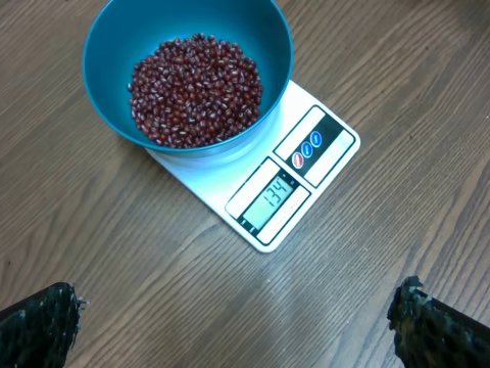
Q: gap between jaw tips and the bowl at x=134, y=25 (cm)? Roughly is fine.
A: 29 cm
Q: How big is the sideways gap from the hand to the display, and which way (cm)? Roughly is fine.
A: right: 4 cm
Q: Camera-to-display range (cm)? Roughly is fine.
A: 32 cm
